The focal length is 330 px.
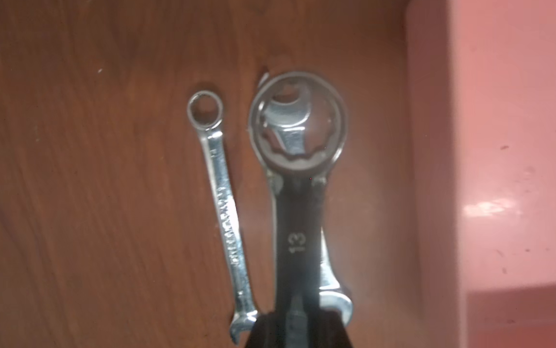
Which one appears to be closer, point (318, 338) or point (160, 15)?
point (318, 338)

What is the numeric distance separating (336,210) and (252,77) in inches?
3.90

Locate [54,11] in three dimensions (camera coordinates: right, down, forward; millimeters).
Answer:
(-138, -94, 201)

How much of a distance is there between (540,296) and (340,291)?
0.14m

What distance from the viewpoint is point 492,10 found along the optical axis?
0.17 m

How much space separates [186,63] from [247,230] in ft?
0.37

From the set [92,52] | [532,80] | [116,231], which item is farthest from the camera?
[116,231]

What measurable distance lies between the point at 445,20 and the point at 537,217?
16.7cm

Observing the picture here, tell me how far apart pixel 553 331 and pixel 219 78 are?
0.903ft

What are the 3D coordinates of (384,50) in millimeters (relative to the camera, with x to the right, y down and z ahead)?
(64, -69, 186)

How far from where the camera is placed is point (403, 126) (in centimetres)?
19.9

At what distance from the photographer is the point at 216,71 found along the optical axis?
7.93 inches

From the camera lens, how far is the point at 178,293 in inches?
10.18

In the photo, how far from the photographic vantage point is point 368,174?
212mm

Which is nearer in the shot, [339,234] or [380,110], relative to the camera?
[380,110]

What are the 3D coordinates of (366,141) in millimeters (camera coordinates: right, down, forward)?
(57, -20, 204)

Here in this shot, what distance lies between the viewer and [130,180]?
0.23m

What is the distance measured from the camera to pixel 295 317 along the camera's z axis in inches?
3.21

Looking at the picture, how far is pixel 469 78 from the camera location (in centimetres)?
18.2

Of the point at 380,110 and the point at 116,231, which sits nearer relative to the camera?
the point at 380,110

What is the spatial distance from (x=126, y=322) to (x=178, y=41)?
0.665 ft

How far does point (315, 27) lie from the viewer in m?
0.19

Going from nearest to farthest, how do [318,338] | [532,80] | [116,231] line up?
[318,338], [532,80], [116,231]
